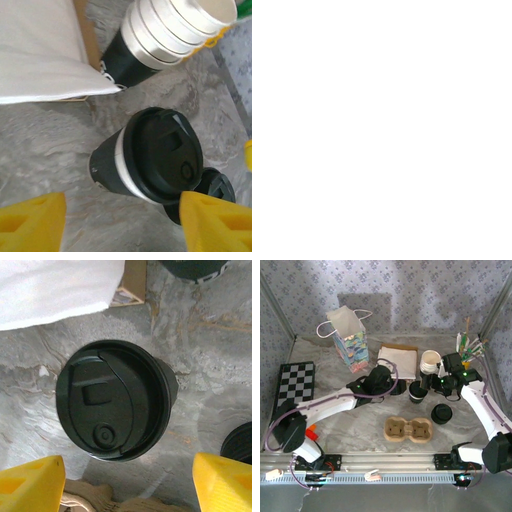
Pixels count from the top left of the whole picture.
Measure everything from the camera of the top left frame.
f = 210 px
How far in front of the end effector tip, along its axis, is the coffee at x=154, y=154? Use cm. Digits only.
7.1
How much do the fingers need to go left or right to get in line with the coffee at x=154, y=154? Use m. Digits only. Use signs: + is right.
+0.025
